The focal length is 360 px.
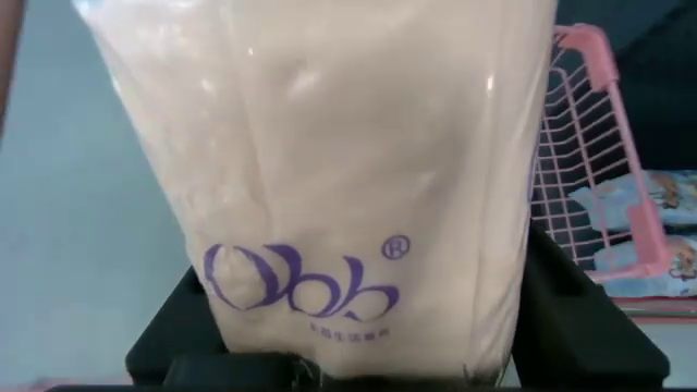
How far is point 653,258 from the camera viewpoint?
1.265 ft

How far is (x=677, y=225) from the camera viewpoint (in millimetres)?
511

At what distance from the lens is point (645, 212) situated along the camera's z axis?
393 mm

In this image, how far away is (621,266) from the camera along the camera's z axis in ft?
1.352

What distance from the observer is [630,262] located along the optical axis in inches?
16.08

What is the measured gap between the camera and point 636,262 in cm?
40.2

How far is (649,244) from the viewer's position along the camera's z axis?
0.391 meters
